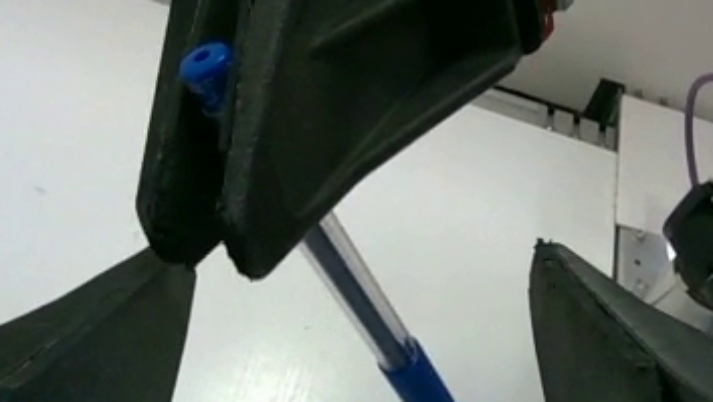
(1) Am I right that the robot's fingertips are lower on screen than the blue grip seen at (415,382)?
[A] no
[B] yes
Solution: [A]
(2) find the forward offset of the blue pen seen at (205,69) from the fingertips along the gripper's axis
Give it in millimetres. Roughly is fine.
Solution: 7 mm.
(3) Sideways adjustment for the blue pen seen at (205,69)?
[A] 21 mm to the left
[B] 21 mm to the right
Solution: [A]
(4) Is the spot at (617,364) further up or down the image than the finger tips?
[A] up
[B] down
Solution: [B]
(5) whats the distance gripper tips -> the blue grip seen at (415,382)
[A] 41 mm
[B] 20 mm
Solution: [A]
